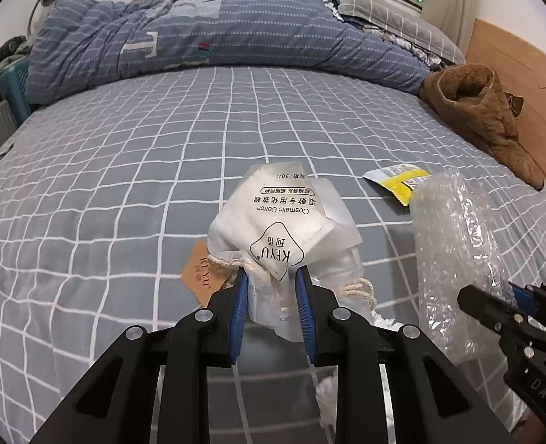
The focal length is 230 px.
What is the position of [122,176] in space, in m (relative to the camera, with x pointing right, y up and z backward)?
(-0.170, 0.051, -0.218)

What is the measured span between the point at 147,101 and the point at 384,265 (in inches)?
19.73

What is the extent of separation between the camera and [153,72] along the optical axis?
1.762ft

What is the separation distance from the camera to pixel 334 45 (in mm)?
528

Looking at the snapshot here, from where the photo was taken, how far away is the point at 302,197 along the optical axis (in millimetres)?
120

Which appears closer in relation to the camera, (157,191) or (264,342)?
(264,342)

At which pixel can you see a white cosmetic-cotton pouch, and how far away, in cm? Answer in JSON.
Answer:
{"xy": [278, 222], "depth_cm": 11.8}

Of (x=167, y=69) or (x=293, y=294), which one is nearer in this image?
(x=293, y=294)

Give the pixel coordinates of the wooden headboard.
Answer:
(527, 68)

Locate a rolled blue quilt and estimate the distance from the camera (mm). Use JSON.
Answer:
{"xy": [217, 35], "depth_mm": 468}

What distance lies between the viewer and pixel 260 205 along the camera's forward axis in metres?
0.12

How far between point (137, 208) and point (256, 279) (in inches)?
5.73

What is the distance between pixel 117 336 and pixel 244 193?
12.8cm

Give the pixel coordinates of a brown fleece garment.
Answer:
[479, 112]

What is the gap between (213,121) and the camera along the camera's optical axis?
1.045ft

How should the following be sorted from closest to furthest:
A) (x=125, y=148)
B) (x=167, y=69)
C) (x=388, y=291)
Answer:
(x=388, y=291), (x=125, y=148), (x=167, y=69)

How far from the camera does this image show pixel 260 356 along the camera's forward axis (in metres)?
0.13

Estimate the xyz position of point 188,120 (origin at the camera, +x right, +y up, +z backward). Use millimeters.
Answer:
(-131, 157, -317)

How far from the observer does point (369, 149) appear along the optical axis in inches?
12.00

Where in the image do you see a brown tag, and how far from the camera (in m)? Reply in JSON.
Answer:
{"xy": [202, 274], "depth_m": 0.154}

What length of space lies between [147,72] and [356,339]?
0.81 metres

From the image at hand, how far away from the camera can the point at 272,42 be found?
510 millimetres
